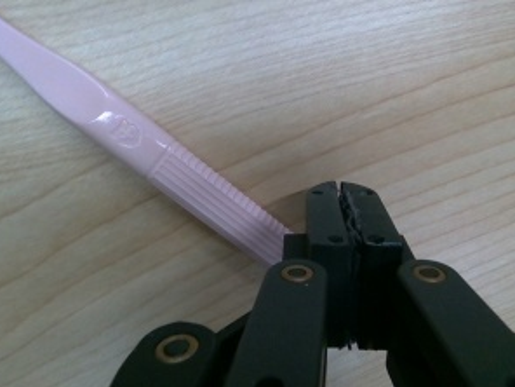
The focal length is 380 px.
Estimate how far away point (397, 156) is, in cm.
11.5
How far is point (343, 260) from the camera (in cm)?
7.6
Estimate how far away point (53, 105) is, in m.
0.09
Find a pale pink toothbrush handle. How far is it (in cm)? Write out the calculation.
Pixel: (133, 145)
Opposite edges: (98, 140), (126, 103)
Size in the image = sqrt((126 - 98)^2 + (140 - 103)^2) = 46 px
Real size: about 1.1 cm
Distance from the camera = focal length * real size / size in the image = 380 * 1.1 / 46 = 9.1 cm
